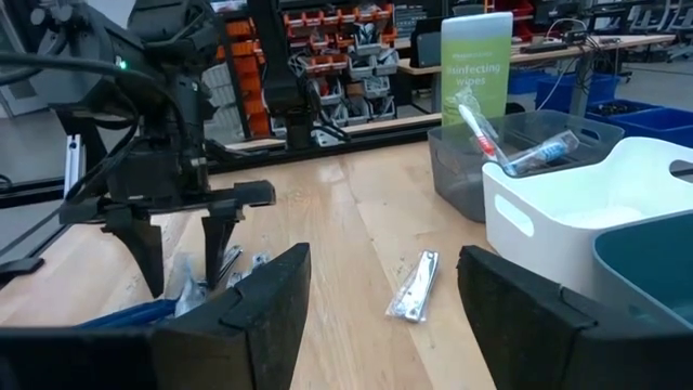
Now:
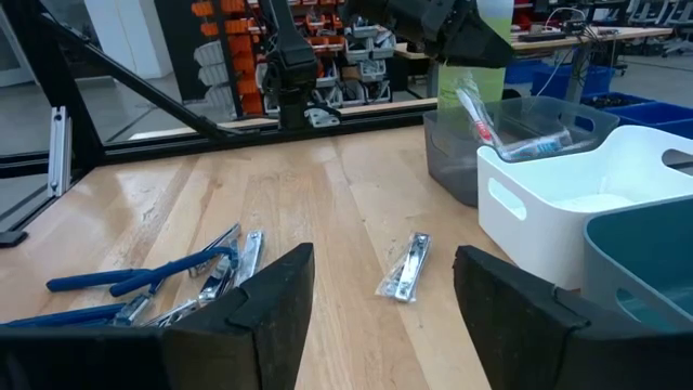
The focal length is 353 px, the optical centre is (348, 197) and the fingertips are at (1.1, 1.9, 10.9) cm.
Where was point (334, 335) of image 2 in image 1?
[345, 357]
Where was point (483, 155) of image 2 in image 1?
[488, 172]
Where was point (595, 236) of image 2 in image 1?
[603, 253]
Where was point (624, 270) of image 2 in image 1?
[634, 287]
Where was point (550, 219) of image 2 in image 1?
[558, 235]
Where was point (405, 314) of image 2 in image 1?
[416, 335]
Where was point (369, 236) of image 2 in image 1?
[378, 255]
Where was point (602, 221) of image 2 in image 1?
[611, 237]
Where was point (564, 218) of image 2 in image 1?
[572, 234]
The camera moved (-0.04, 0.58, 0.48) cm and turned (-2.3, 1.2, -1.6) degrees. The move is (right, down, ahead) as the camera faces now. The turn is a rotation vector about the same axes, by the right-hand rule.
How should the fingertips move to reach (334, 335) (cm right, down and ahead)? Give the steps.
In image 1: (345, 357)
Lens distortion: small
Corrected for the turn = (345, 357) rotated by (2.3, -1.2, 1.6) degrees = (334, 340)
Disparity in y = 340 - 335 = 5 px, too small to triangulate
Depth ≈ 26.4 cm
Right of the camera = (x - centre x) * depth / focal length = (334 - 348) * 26.4 / 353 = -1.0 cm
Down from the camera = (y - centre y) * depth / focal length = (335 - 197) * 26.4 / 353 = 10.3 cm
From the fingertips = (right, down, depth) - fingertips = (-1.0, 10.3, 26.4) - (1.1, 1.9, 10.9) = (-2.1, 8.4, 15.5) cm
If I closed now, would that point be between the fingertips? no
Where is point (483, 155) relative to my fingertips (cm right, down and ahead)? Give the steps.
In image 1: (488, 172)
Lens distortion: small
Corrected for the turn = (488, 172) rotated by (2.3, -1.2, 1.6) degrees = (481, 162)
Disparity in y = 162 - 155 = 7 px, too small to triangulate
Depth ≈ 33.9 cm
Right of the camera = (x - centre x) * depth / focal length = (483 - 348) * 33.9 / 353 = 13.0 cm
Down from the camera = (y - centre y) * depth / focal length = (155 - 197) * 33.9 / 353 = -4.0 cm
From the fingertips = (right, down, depth) - fingertips = (13.0, -4.0, 33.9) - (1.1, 1.9, 10.9) = (11.9, -5.9, 23.0) cm
If I closed now, would that point be between the fingertips? no
